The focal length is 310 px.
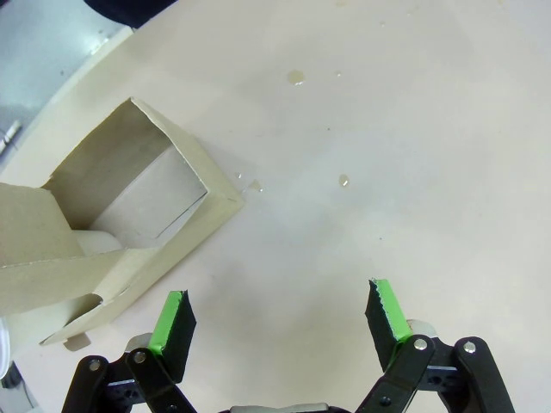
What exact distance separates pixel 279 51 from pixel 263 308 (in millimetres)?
219

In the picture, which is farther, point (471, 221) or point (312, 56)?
point (312, 56)

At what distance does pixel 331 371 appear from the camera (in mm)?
228

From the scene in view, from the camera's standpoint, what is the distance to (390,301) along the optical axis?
11.6cm

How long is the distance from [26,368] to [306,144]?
17.19 inches

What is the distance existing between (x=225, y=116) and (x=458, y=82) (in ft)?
0.688

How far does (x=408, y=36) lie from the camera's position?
236 millimetres

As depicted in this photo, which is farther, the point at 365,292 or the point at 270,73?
the point at 270,73

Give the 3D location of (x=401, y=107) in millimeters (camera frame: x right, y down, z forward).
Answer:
(104, -86, 234)

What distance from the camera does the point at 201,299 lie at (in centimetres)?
24.7

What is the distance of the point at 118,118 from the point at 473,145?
0.888 ft

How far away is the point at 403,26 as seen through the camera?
0.237 metres

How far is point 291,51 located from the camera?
250 mm

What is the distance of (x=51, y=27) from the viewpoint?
1399 millimetres

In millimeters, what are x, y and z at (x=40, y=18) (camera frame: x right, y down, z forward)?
(-1669, -1372, 1441)

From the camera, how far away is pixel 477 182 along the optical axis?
0.724 feet
